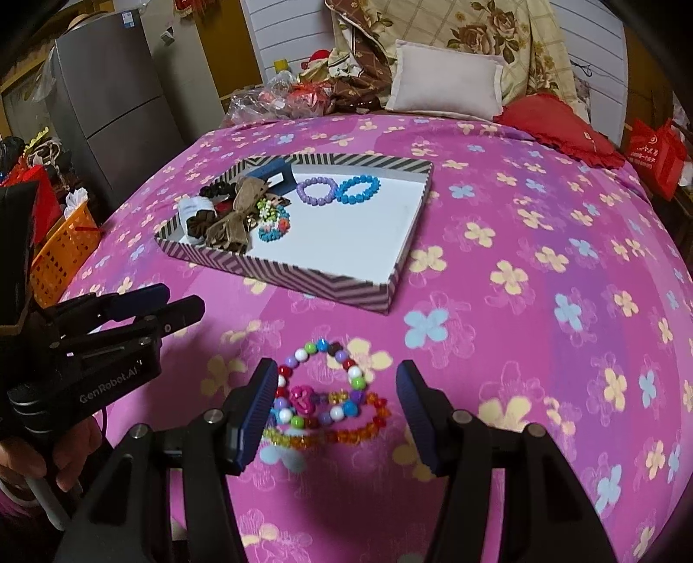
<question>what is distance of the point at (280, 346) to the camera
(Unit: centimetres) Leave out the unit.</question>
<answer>21.1</answer>
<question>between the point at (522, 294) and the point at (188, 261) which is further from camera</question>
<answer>point at (188, 261)</answer>
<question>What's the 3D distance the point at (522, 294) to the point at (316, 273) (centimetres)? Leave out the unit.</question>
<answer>18.6</answer>
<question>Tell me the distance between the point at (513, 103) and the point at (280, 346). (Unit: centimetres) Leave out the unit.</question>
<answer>96.6</answer>
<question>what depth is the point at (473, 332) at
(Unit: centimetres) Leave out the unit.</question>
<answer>18.6</answer>
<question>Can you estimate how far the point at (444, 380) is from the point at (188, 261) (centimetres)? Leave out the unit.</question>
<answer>32.5</answer>
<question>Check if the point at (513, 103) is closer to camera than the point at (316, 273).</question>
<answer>No</answer>
